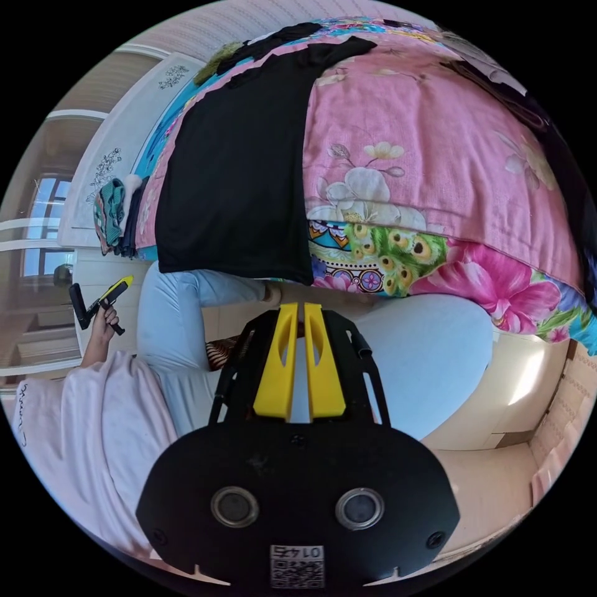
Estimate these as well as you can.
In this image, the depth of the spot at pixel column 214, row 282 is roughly 22.0 inches.
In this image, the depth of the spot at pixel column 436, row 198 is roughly 4.8 inches.
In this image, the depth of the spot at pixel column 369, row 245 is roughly 7.3 inches.
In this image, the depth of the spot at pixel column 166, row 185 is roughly 13.2 inches.
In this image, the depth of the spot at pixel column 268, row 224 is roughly 9.0 inches.
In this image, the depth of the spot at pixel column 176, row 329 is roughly 13.9 inches.
